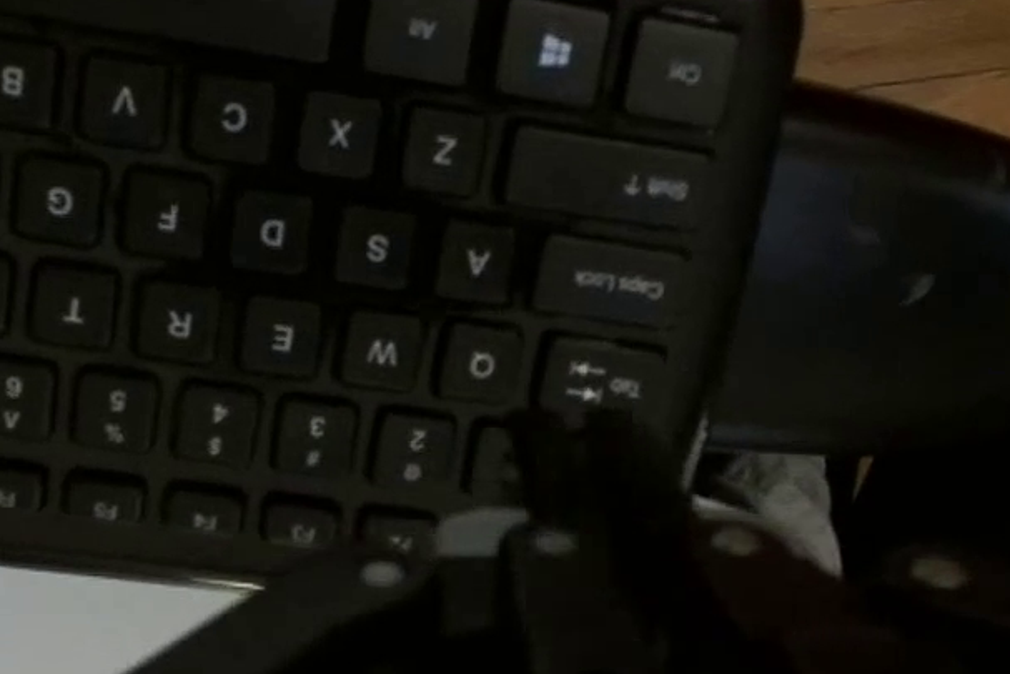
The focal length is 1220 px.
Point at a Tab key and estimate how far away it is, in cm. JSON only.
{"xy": [603, 381], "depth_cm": 23.2}
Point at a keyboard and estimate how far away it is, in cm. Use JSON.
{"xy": [22, 243], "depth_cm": 21.9}
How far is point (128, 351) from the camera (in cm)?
22.6
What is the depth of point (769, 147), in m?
0.225
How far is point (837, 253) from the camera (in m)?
0.309
